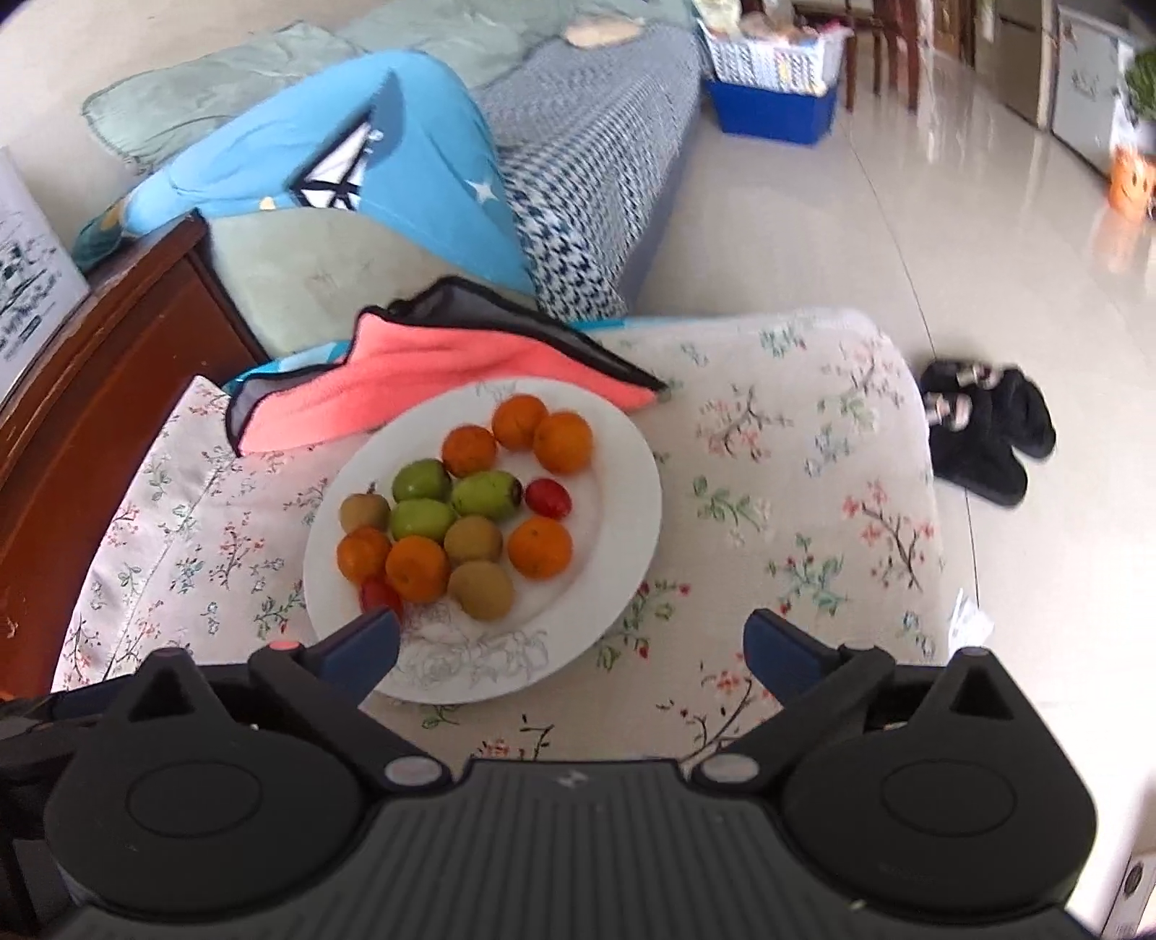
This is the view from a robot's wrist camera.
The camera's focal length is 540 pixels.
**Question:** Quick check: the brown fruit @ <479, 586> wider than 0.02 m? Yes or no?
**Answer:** yes

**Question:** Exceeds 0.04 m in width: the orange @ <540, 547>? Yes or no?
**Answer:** no

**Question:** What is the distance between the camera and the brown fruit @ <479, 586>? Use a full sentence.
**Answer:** The photo places the brown fruit @ <479, 586> at a depth of 0.239 m.

